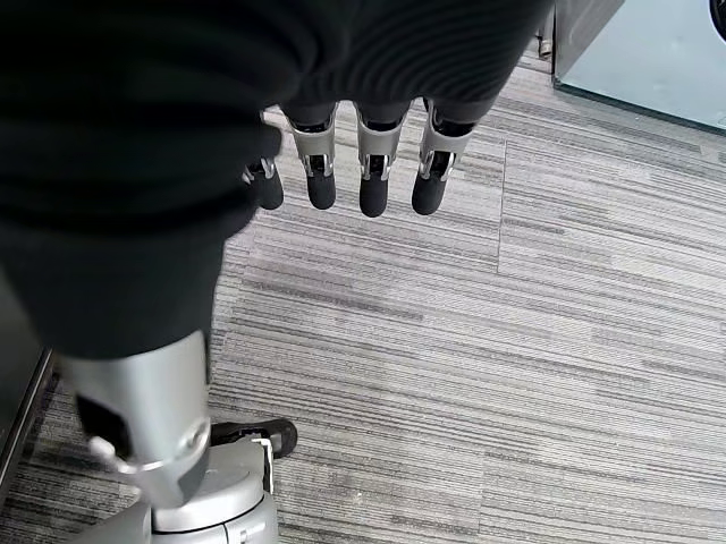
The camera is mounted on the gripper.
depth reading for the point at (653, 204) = 707 mm
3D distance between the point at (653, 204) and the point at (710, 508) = 539 mm
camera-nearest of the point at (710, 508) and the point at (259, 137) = the point at (259, 137)
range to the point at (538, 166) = 710 mm
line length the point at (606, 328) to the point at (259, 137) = 734 mm
